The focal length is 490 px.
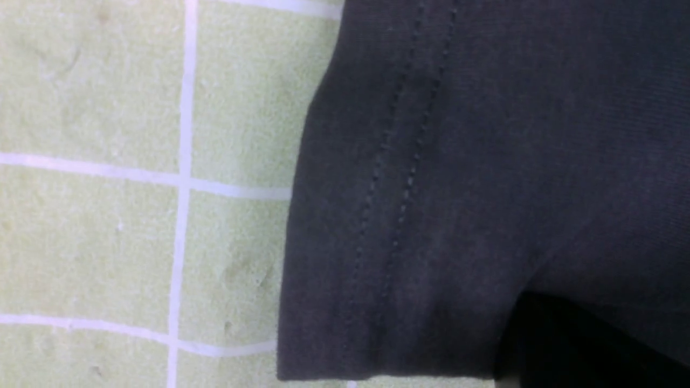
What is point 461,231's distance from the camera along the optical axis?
0.097 m

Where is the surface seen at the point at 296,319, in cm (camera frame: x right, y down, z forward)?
(-1.1, 2.5, 10.2)

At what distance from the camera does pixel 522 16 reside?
0.299 ft

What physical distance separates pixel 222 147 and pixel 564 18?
7.3 centimetres

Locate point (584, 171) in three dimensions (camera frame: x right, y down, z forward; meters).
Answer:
(0.046, -0.005, 0.095)

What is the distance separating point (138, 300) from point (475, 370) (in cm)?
8.0

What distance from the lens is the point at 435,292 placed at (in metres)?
0.100

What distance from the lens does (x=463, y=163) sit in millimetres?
95

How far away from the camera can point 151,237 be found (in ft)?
0.370

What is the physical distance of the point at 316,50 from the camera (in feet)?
0.338

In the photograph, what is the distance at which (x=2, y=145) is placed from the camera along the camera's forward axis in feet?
0.341

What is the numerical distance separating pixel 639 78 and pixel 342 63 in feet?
0.185

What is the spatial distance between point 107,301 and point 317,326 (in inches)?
2.10

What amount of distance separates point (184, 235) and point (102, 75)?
3.8cm

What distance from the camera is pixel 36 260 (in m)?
0.112

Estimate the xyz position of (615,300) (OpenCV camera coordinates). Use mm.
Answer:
(57, 22, 105)

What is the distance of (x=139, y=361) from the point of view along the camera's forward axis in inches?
4.83

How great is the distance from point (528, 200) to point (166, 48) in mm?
79
